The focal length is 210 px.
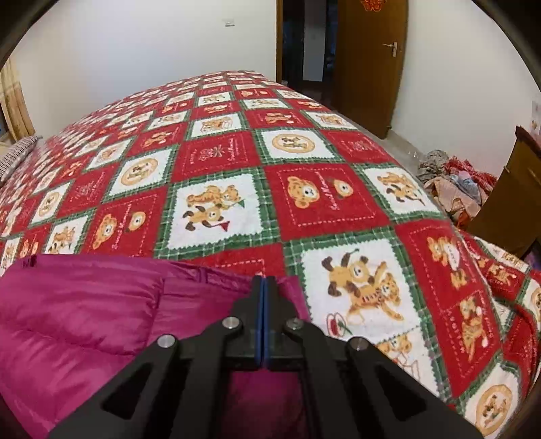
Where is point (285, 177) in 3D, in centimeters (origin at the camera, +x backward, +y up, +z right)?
(-17.9, 4.8, 1.9)

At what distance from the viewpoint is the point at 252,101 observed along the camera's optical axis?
0.349 metres

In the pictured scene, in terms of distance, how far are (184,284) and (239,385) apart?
0.066m

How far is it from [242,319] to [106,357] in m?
0.091

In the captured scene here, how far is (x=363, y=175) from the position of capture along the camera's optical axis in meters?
0.184

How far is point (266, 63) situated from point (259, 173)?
1871 millimetres

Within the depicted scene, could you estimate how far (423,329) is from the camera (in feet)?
0.288

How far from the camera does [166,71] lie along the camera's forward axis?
118.2cm

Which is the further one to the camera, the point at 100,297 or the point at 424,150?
the point at 424,150

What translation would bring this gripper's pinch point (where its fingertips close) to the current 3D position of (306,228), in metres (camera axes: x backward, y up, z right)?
(-0.012, 0.039, 0.028)

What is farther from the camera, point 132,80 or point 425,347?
point 132,80

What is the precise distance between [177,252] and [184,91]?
0.590 metres

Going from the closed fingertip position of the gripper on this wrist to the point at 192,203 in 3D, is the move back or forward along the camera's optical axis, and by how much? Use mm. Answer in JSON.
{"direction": "forward", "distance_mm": 31}

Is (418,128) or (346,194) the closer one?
(346,194)

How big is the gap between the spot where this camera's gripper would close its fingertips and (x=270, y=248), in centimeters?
2.6

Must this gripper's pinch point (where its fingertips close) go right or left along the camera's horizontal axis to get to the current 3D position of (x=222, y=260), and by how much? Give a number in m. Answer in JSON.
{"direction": "left", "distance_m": 0.027}

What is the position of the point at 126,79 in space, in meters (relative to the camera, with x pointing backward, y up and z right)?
(-1.072, 1.261, -1.135)

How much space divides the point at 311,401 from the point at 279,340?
30 millimetres

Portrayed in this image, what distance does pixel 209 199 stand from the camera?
162mm

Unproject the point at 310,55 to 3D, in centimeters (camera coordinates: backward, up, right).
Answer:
(-228.8, 271.5, 71.1)

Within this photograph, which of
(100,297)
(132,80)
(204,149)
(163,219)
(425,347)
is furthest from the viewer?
(132,80)

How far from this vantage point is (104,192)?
18.2 cm

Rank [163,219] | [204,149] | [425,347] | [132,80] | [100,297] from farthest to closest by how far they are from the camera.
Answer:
1. [132,80]
2. [204,149]
3. [163,219]
4. [100,297]
5. [425,347]

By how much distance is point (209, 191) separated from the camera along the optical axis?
16.8 cm

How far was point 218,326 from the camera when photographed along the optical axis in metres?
0.073

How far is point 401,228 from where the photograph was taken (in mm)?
139

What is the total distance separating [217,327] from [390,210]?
0.516 feet
